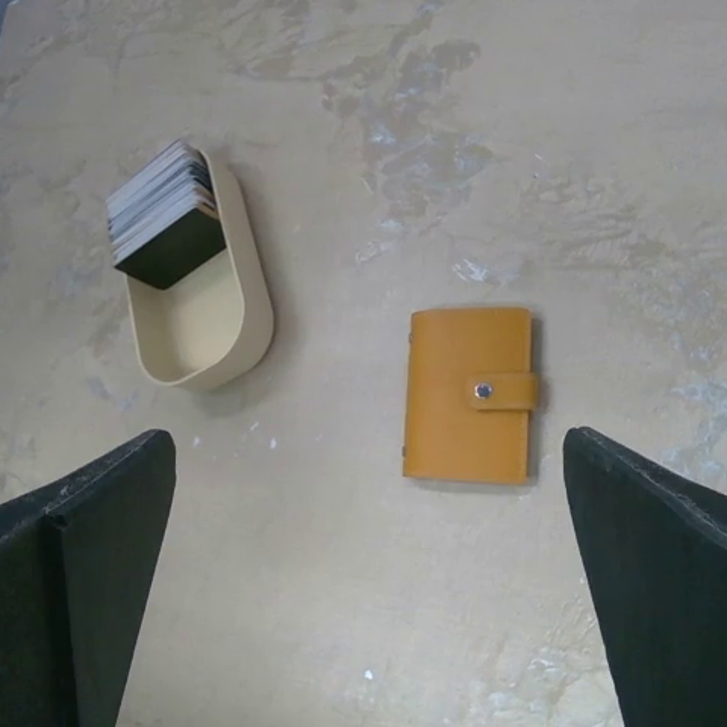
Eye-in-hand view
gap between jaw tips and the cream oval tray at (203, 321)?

Distance is 397 mm.

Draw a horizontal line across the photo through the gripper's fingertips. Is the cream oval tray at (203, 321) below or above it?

The cream oval tray at (203, 321) appears above the gripper's fingertips in the photo.

